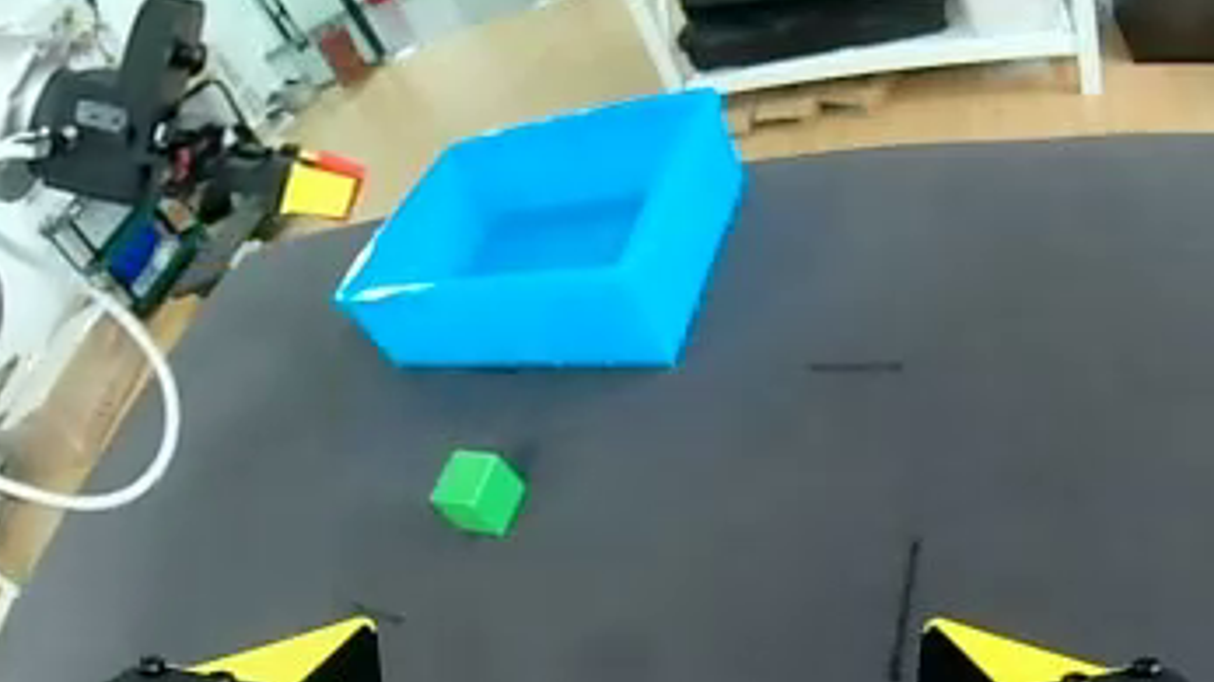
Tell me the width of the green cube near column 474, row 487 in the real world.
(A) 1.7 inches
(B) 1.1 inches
A
